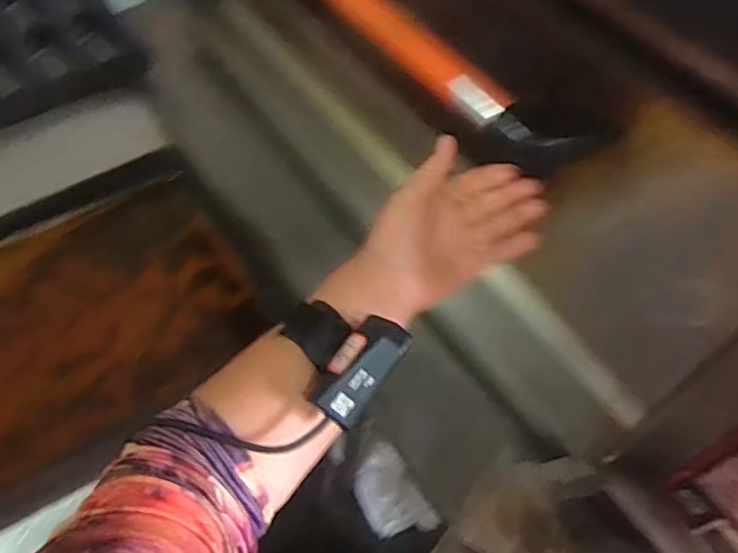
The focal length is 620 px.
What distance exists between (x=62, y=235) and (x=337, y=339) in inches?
26.08

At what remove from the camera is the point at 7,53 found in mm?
1139

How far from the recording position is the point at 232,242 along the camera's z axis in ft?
3.090

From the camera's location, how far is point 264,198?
978mm

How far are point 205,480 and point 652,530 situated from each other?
53.5 cm

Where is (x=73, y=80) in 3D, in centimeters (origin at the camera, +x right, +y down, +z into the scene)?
(-56.4, -37.4, 114.3)

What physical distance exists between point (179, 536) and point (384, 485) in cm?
90.4

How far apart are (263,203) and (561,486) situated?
586 mm

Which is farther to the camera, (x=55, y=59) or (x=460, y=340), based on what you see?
(x=55, y=59)

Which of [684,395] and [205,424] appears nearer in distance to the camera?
[205,424]

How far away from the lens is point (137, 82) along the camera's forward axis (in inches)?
46.75

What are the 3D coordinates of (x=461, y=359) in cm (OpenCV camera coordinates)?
(12.0, 11.2, 83.5)

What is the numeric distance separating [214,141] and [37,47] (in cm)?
53.4

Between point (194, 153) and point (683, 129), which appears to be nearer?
point (683, 129)

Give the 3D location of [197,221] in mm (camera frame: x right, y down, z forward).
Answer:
(-261, -84, 918)

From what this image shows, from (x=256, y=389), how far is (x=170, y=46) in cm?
103.5

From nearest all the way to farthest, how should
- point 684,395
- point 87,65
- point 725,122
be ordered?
point 725,122 → point 684,395 → point 87,65

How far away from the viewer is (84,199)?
935 mm

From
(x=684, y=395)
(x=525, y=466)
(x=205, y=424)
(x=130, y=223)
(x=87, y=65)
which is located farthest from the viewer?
(x=87, y=65)

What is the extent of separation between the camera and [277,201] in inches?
38.88

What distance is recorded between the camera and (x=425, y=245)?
451 mm

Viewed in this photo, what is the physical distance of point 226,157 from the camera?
971 millimetres

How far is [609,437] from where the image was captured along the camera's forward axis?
0.690 meters
